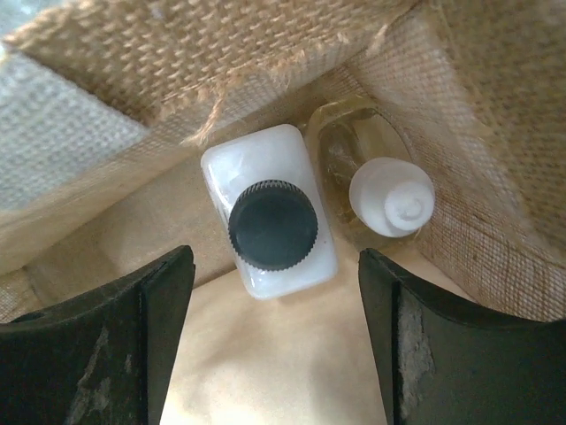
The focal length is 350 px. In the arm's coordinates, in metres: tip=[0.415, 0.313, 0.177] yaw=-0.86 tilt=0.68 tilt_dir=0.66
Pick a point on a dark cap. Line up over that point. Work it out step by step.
Dark cap: at (272, 227)
Going straight down, the gripper lands at: (282, 249)
Error right in the picture ≈ -0.004 m
Error up in the picture ≈ 0.012 m
Picture right, in the arm's axes = (cos(yaw), sin(yaw)) = (cos(-0.86), sin(-0.86)) = (0.652, -0.758)
Picture up, in the arm's axes = (-sin(yaw), cos(yaw)) = (0.758, 0.652)
Move = error right × picture right + error up × picture up = -0.004 × (0.652, -0.758) + 0.012 × (0.758, 0.652) = (0.006, 0.011) m
New position = tip + move = (0.415, 0.313) + (0.006, 0.011) = (0.421, 0.324) m
Distance to move = √(0.006² + 0.011²) = 0.013 m
Lined up to begin with (within 0.02 m)? 0.013 < 0.02, so yes
